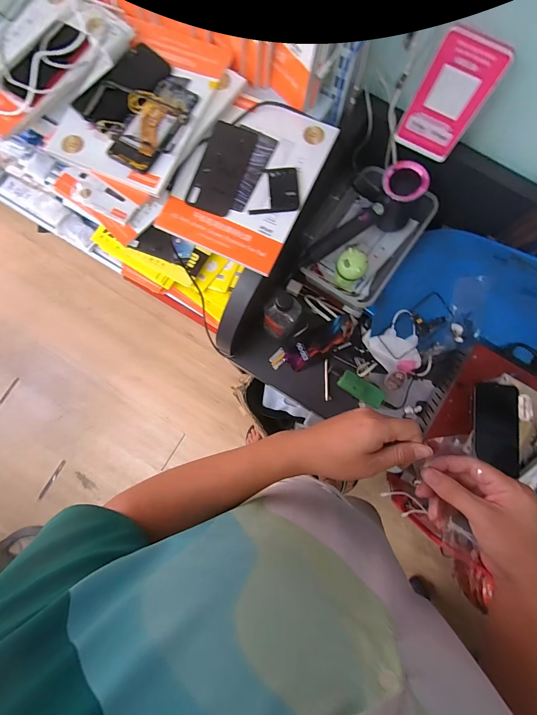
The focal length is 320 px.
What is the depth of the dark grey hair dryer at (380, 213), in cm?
58.4
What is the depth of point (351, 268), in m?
0.566
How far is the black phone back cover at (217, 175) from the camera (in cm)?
50.6
